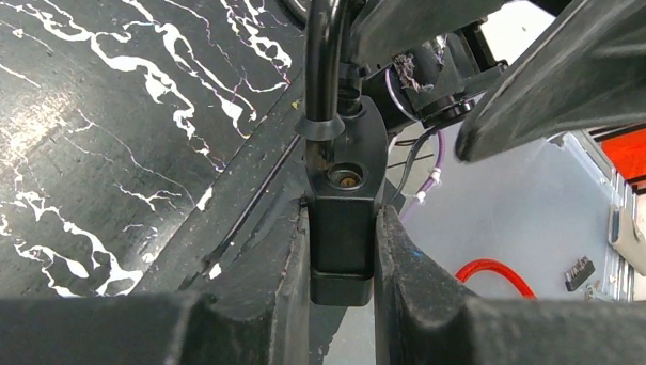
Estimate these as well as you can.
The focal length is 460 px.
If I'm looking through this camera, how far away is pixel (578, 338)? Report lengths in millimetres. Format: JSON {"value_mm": 31}
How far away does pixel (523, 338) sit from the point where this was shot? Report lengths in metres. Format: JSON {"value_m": 0.032}
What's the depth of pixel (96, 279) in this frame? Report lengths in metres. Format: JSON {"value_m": 0.301}
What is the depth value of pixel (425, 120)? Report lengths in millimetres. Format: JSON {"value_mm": 374}
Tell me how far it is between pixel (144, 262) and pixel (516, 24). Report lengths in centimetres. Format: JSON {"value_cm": 56.3}
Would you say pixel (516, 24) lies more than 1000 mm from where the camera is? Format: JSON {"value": false}
